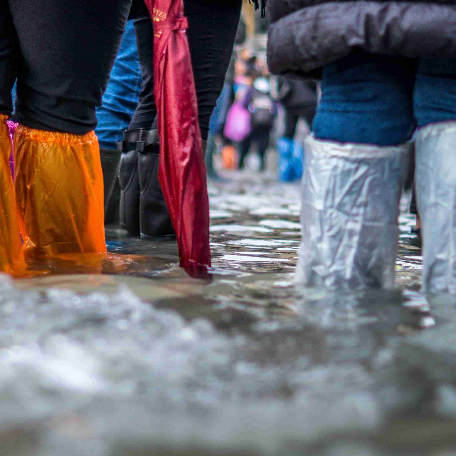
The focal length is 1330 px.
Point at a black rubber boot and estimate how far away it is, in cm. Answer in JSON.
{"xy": [152, 190], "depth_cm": 354.7}
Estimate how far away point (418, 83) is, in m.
2.41
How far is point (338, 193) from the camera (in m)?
2.43
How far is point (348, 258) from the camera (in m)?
2.43
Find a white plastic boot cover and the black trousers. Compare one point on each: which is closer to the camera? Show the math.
White plastic boot cover: pixel (350, 215), depth ≈ 242.6 cm
Black trousers: pixel (203, 45), depth ≈ 343.5 cm
Compare the depths: 242.6 < 343.5
Answer: white plastic boot cover
